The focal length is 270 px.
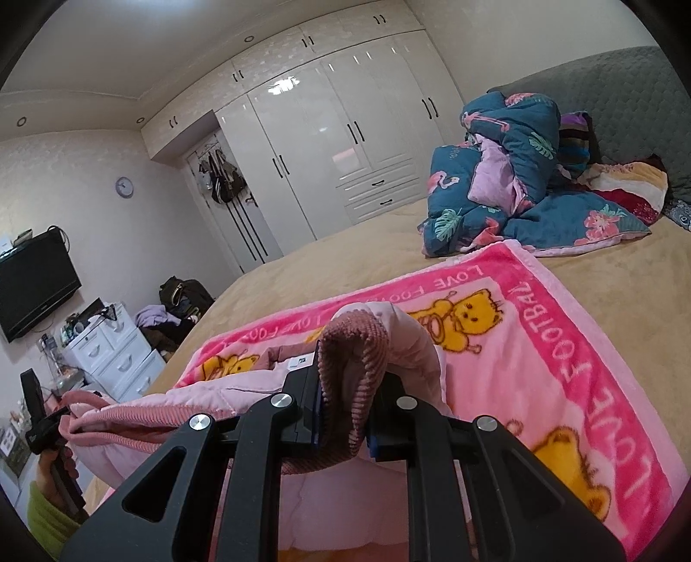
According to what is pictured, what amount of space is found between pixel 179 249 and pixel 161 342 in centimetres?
144.6

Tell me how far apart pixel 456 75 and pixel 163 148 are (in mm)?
3274

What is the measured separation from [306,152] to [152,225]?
176.1cm

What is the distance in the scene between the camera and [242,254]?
3354mm

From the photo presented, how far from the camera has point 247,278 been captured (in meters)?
1.639

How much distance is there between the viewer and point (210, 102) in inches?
80.68

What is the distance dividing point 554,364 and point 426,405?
1.182ft

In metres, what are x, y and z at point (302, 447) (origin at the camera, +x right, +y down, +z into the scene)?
(-0.011, 0.045, 0.063)

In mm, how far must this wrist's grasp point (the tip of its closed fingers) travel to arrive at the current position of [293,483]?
280

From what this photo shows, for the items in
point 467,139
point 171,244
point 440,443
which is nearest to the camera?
point 440,443

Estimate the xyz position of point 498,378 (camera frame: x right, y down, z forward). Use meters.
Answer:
(0.226, 0.137, 0.322)

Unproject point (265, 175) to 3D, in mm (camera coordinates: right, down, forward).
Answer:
(-778, -1083, 2409)

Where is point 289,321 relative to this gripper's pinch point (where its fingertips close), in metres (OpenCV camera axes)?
(-0.164, 0.075, 0.650)

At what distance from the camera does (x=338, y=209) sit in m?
2.554

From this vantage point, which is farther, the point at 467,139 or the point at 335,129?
the point at 335,129

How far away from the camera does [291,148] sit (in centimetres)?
230.2

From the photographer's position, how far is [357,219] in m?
2.594

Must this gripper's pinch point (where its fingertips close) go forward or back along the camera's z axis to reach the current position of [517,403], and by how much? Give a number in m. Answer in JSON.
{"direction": "forward", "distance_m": 0.140}

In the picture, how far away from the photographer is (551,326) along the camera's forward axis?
34.2 centimetres

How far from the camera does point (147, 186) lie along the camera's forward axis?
2.193m

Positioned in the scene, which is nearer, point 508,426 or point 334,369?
point 334,369

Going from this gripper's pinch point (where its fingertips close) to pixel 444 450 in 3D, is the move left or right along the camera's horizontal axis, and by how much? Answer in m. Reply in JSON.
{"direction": "right", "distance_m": 0.025}

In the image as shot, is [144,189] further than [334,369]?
Yes

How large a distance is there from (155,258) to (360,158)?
224.3 cm

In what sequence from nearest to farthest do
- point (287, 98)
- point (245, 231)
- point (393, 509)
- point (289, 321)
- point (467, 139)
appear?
point (393, 509), point (289, 321), point (467, 139), point (287, 98), point (245, 231)

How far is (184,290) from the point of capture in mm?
2088

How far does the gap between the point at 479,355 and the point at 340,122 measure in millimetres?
2462
